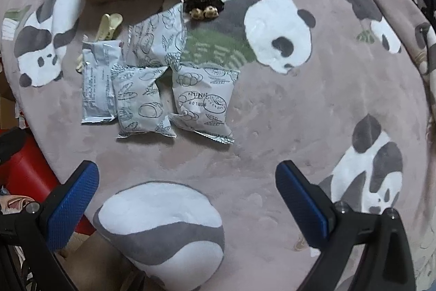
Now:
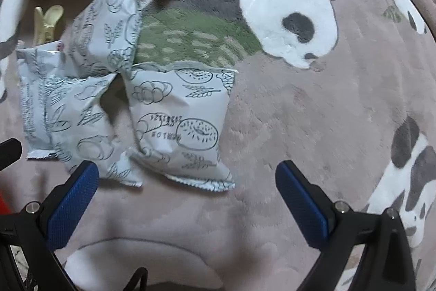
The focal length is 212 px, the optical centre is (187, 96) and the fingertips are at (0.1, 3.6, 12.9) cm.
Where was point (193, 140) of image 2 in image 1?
[212, 107]
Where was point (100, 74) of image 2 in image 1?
[155, 66]
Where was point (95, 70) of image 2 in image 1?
[151, 63]
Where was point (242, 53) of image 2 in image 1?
[244, 61]
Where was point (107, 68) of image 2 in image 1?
[161, 63]
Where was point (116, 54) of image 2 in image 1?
[170, 55]
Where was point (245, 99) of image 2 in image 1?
[243, 89]
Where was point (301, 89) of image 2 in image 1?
[280, 86]
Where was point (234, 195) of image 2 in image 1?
[233, 151]
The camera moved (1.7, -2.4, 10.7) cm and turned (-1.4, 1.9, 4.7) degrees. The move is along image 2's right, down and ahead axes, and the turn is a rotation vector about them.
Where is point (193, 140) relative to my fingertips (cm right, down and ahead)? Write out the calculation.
Same point in image 1: (212, 107)
Lens distortion: small
Without the rotation = (212, 107) rotated by (1.4, -1.9, -4.7) degrees = (205, 100)
Disparity in y = 100 - 140 = -40 px
Pixels from centre = 100 - 96 = 4 px
Depth = (focal length * move down - pixels from centre * move ahead) / disparity = (212 * (-2.4) - 4 * 10.7) / (-40) = (-508.8 - 42.8) / (-40) = -551.6 / (-40) = 13.8 cm
Right of the camera = (x - centre x) * depth / focal length = (193 - 187) * 13.8 / 212 = 0.4 cm
Down from the camera = (y - centre y) * depth / focal length = (140 - 96) * 13.8 / 212 = 2.9 cm
Offset = (right, down, depth) - fingertips = (0.4, 2.9, 13.8) - (0.1, 3.6, 12.9) = (0.3, -0.7, 0.9) cm
Between the fingers? maybe
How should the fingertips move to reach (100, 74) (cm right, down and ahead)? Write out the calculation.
Same point in image 1: (155, 66)
Lens distortion: too large to triangulate
Depth ~ 16.3 cm
Right of the camera ~ -7.1 cm
Down from the camera ~ -1.7 cm
Offset = (right, down, depth) - fingertips = (-7.1, -1.7, 16.3) - (0.1, 3.6, 12.9) = (-7.2, -5.3, 3.4) cm
Between the fingers? no
